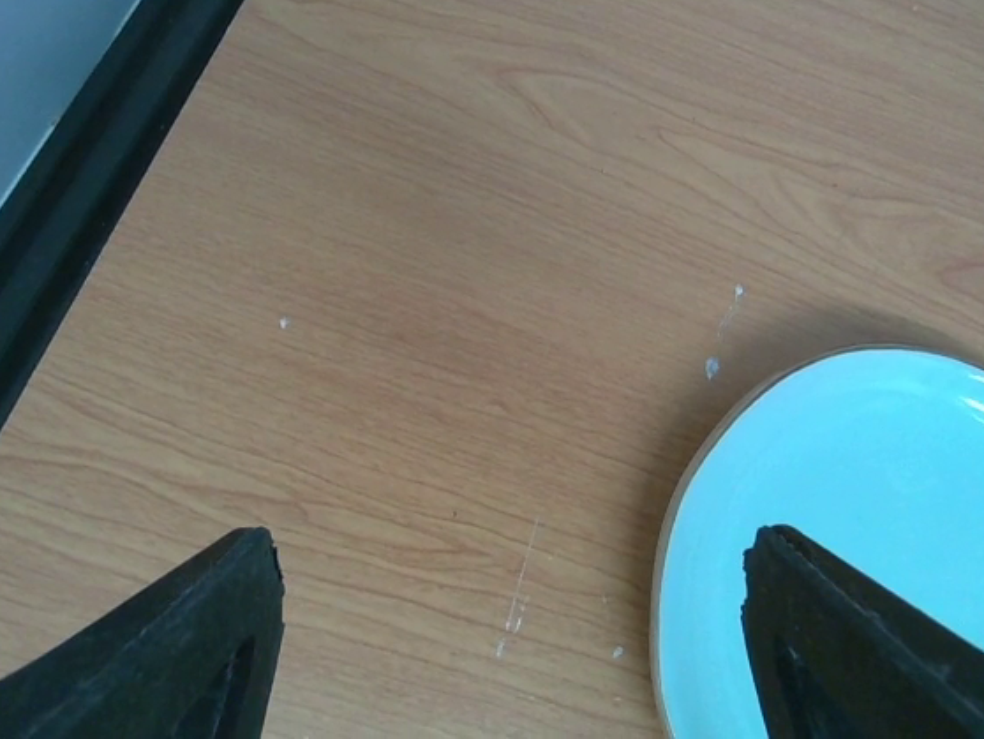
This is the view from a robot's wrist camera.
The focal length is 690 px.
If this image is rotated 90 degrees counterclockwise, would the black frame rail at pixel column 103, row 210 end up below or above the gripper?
Below
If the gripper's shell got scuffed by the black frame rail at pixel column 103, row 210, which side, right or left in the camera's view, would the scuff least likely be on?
Right
